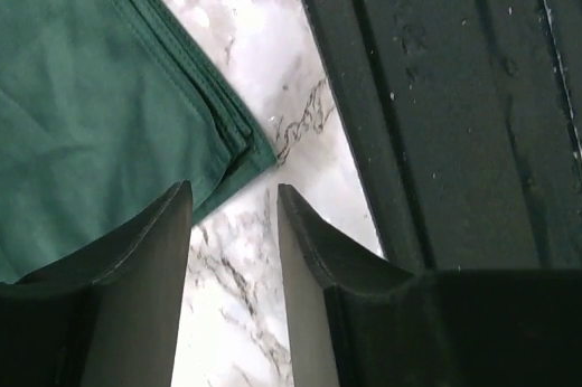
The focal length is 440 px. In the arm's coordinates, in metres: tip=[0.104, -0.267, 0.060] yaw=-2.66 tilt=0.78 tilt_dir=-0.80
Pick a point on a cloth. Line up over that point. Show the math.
Cloth: pixel (53, 97)
Going straight down, the gripper lands at: (262, 168)
Offset right in the picture ≈ -0.102 m
Offset up in the picture ≈ 0.031 m
Picture right, in the arm's axes = (cos(yaw), sin(yaw)) = (cos(-2.66), sin(-2.66)) = (-0.886, -0.463)
Picture up, in the arm's axes = (-sin(yaw), cos(yaw)) = (0.463, -0.886)
Move = offset right × picture right + offset up × picture up = -0.102 × (-0.886, -0.463) + 0.031 × (0.463, -0.886) = (0.105, 0.020) m
Goal = tip + move = (0.104, -0.267) + (0.105, 0.020) = (0.209, -0.247) m
Distance to move = √(0.105² + 0.020²) = 0.107 m
Lined up before the move (within 0.02 m)? 0.107 ≥ 0.02, so no
